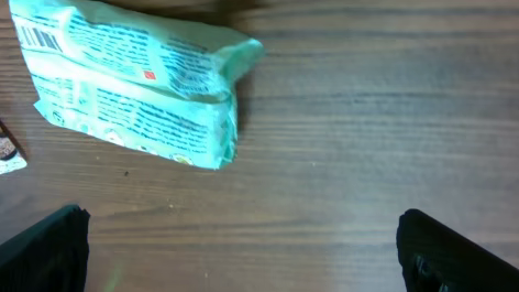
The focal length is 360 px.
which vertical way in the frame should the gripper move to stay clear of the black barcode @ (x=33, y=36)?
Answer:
down
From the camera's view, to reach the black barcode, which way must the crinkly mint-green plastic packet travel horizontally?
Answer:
left
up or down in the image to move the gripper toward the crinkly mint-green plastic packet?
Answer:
up
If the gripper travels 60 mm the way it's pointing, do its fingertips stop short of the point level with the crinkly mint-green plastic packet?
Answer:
yes
